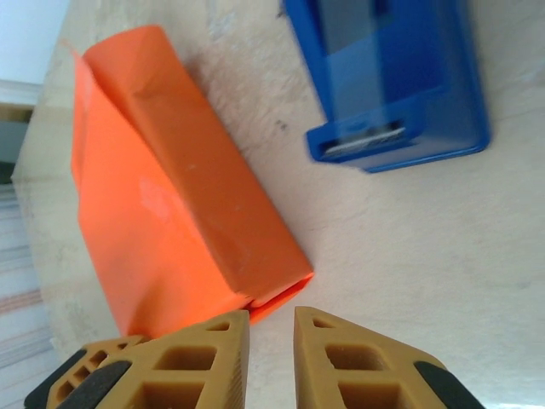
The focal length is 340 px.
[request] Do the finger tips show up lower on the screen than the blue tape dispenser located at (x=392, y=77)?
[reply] yes
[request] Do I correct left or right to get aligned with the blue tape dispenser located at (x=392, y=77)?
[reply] right
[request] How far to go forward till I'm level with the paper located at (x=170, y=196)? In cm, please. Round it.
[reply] around 11 cm
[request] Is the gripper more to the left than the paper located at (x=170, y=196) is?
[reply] no
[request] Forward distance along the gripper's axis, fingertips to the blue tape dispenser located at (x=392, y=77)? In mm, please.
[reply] around 64 mm
